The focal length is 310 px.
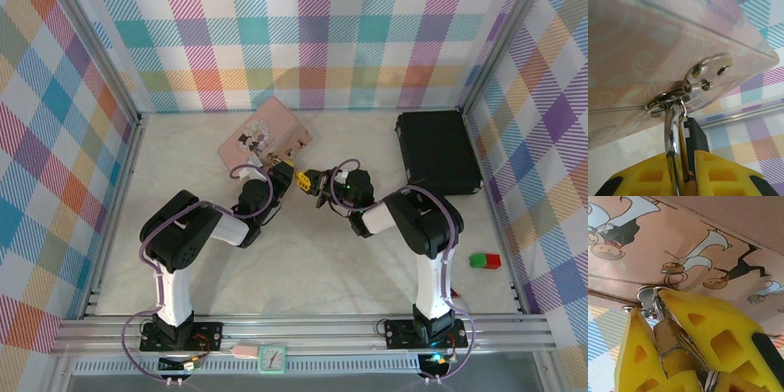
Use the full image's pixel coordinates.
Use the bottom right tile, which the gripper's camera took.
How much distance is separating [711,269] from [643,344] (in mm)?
39

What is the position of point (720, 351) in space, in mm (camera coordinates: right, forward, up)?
(13, 115, -21)

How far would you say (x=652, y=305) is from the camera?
0.423ft

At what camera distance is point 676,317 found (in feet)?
0.367

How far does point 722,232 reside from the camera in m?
0.107

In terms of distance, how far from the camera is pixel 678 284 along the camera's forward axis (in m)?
0.131

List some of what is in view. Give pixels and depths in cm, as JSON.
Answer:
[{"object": "key", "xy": [710, 382], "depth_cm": 8.4}, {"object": "small brass padlock", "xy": [672, 360], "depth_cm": 10.1}]

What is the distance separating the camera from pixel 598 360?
0.787 meters

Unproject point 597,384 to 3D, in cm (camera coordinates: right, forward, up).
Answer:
(-21.4, 78.9, -21.9)

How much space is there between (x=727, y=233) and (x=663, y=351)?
0.149ft

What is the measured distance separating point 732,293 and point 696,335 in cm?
3.8

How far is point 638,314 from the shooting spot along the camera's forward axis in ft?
0.380

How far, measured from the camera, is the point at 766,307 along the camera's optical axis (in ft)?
0.509

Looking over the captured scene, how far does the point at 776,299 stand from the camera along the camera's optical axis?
0.149 metres
